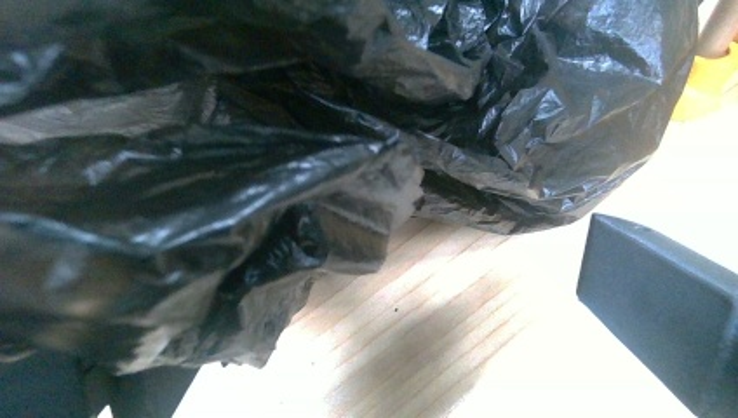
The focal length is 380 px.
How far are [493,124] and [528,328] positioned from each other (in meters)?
0.095

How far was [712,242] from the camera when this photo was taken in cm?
15.3

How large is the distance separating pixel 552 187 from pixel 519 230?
0.096ft

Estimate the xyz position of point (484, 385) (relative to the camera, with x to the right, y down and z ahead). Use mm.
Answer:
(42, 65, 139)

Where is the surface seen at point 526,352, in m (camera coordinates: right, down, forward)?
(0.059, 0.054, 0.142)

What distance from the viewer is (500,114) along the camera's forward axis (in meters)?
0.087

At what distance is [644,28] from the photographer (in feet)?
0.324

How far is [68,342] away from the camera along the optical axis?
1.61 inches

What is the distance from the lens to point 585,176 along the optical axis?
0.106m

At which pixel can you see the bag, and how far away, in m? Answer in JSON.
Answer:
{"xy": [288, 148], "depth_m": 0.050}

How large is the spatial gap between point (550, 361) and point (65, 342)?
147 millimetres

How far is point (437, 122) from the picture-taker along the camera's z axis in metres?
0.095

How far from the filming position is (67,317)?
0.039 metres

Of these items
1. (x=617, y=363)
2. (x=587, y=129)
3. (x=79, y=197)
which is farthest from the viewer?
(x=617, y=363)

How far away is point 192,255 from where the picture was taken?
0.135ft

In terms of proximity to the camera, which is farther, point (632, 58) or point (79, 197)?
point (632, 58)

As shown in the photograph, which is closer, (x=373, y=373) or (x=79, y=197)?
(x=79, y=197)

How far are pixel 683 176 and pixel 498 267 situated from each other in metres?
0.096
